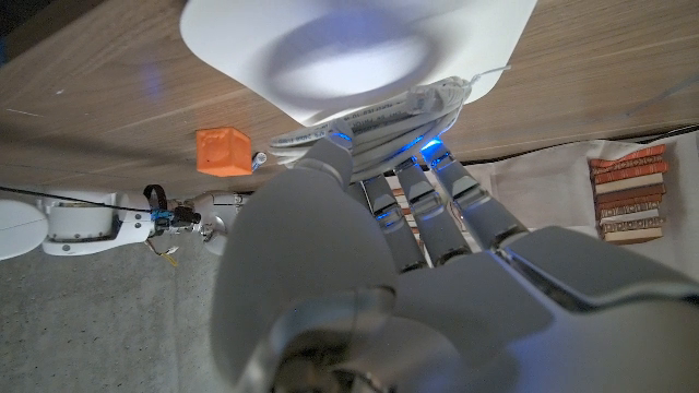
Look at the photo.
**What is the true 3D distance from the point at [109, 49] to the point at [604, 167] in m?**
Approx. 0.879 m

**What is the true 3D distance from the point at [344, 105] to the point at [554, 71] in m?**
Approx. 0.223 m

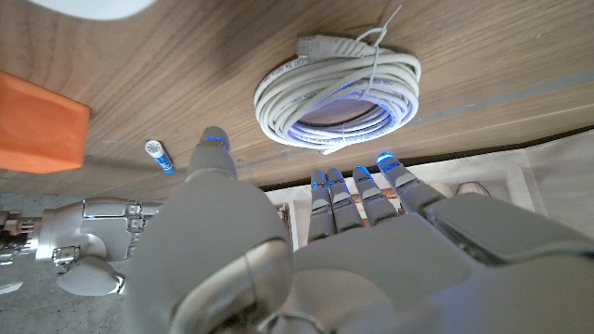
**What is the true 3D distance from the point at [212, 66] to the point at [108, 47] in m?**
Approx. 0.062 m

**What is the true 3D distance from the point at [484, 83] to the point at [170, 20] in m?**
Approx. 0.262 m

